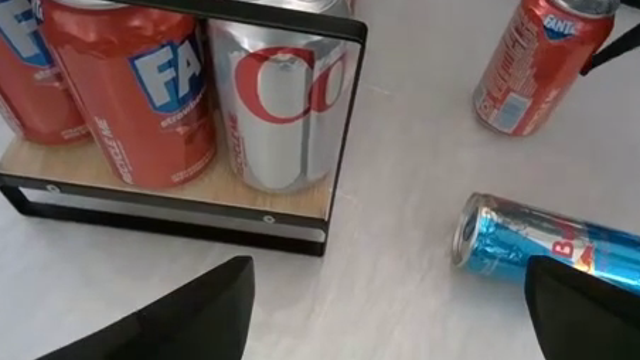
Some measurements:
If this image were rotated a full 360 degrees, on which side of the red can at column 561, row 24 would the silver can at column 278, row 67 be, right or left?
left
To line the red can at column 561, row 24 up vertically with the silver can at column 278, row 67 in the picture, must the red can at column 561, row 24 slide to the left?
yes
Would the silver can at column 278, row 67 take up more of the picture if it were relocated to the blue can at column 507, row 231's position?
no
Adding atmospheric haze in post, where far objects fade toward gray, which of the red can at column 561, row 24 or the silver can at column 278, row 67 would keep more of its original color?
the silver can
Suppose the image were accidentally flipped top-to-bottom. On which side of centre would the blue can at column 507, row 231 then be, right or left?
right
If a loop walks image rows from top to bottom, which of the red can at column 561, row 24 or the blue can at column 507, row 231 does it hit last?
the blue can
